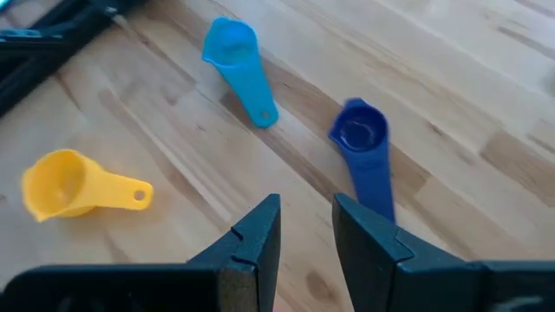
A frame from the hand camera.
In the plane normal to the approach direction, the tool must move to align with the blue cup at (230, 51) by 0.08 m left and 0.06 m up.
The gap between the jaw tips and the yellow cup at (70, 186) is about 0.33 m.
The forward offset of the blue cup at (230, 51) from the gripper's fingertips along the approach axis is 0.27 m.
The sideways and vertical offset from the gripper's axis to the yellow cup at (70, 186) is 0.25 m left and 0.09 m down.
